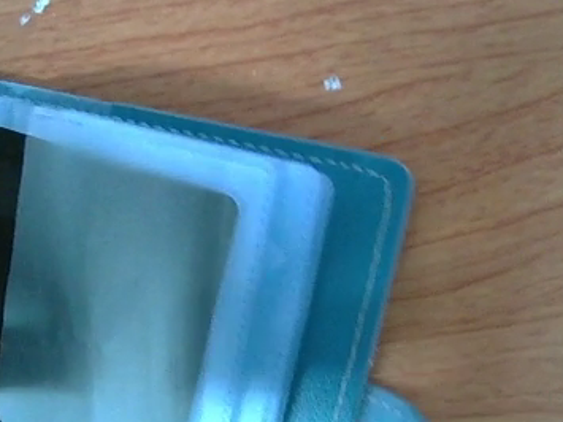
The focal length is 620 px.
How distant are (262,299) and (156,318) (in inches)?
0.80

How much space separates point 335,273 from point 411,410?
30 millimetres

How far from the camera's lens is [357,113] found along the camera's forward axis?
0.113m

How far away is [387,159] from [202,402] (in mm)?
54

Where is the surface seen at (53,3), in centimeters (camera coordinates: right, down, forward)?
(-4.7, -4.3, 12.7)

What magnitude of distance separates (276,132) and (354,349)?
0.138 feet

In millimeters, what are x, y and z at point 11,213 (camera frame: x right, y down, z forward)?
(-53, 0, 119)

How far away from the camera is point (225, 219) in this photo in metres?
0.105

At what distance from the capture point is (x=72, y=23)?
4.99 inches

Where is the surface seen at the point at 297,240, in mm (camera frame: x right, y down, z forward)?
(3, 5, 104)

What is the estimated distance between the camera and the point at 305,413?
0.111m

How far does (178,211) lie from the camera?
10.8cm

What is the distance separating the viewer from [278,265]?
0.105 meters

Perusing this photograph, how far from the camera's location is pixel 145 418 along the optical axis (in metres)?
0.113

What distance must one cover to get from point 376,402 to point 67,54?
9.3 cm

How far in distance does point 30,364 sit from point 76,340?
13 mm

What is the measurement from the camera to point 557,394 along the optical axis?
0.107m

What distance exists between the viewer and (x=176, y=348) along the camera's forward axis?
4.32 inches
